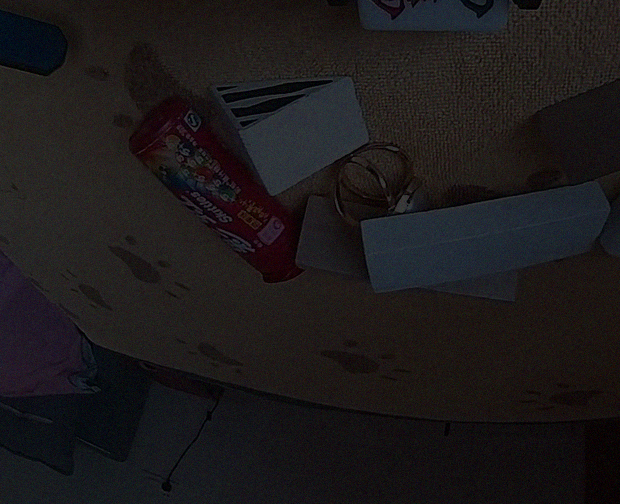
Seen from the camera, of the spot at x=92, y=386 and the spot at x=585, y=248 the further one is the spot at x=92, y=386.
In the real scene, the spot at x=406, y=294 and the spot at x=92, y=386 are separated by 64 inches, point to point.
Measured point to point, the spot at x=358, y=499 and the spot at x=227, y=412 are 21 inches apart.
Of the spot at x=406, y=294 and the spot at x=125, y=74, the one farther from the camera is the spot at x=406, y=294.
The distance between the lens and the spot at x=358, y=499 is 57 inches.
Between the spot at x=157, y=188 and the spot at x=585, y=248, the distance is 8 inches.
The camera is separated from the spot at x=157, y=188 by 10 inches.
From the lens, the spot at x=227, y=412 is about 67 inches away.
